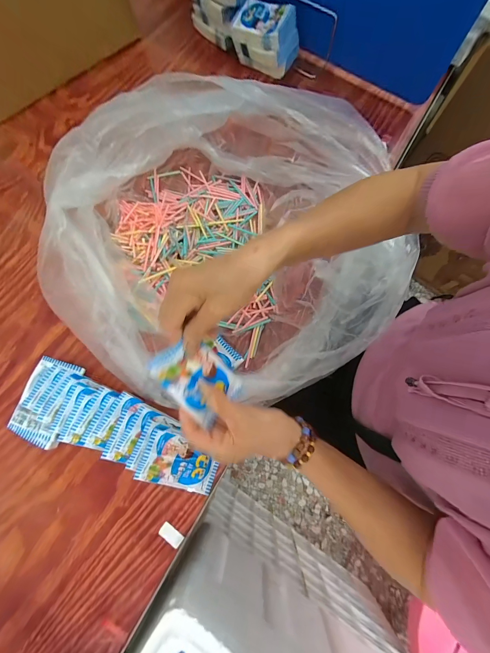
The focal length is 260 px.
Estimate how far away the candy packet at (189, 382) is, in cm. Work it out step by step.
Opposite edges: (150, 360), (216, 419)
True size ≈ 9.5 cm
Size in pixels = sqrt((216 - 150)^2 + (419 - 360)^2) = 89 px
Distance = focal length * true size / size in pixels = 260 * 9.5 / 89 = 27.8 cm
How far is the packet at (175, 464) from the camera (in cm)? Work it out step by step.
Opposite edges: (138, 450), (218, 468)
True size ≈ 10.9 cm
Size in pixels = sqrt((218 - 138)^2 + (468 - 450)^2) = 82 px
Distance = focal length * true size / size in pixels = 260 * 10.9 / 82 = 34.6 cm
